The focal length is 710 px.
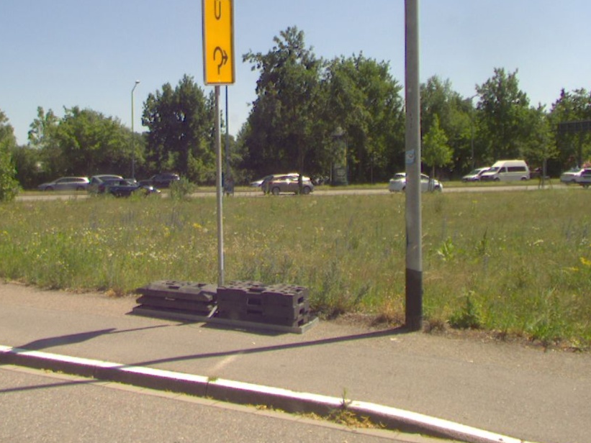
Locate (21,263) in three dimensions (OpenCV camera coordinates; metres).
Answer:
(-3.73, 0.57, 9.22)

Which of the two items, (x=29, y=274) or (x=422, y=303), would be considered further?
(x=29, y=274)

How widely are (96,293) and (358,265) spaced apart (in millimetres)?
3873

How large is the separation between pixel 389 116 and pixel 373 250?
6513 centimetres

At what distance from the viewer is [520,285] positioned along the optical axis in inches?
350

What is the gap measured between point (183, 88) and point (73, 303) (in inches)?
2431

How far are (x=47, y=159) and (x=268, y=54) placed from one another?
116ft

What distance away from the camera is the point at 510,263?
11.2 m

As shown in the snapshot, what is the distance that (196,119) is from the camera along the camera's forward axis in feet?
220

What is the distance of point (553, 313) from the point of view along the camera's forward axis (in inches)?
288

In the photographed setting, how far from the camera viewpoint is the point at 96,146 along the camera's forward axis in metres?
68.2

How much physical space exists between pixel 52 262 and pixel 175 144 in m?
59.9

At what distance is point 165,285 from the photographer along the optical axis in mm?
7264

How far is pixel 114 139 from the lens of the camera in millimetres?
65842

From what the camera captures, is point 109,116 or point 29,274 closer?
point 29,274

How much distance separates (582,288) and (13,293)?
6.49 meters

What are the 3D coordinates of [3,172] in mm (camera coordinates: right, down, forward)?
(-13491, -2141, 30996)

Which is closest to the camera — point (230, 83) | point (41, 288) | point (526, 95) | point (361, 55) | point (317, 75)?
point (230, 83)

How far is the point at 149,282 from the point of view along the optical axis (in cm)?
838

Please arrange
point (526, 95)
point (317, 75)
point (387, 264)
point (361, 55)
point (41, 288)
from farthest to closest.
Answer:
point (526, 95), point (361, 55), point (317, 75), point (387, 264), point (41, 288)

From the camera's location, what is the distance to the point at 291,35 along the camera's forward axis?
1815 inches

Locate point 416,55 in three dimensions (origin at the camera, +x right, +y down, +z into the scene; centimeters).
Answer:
(107, -144, 657)

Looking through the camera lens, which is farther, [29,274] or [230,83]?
[29,274]
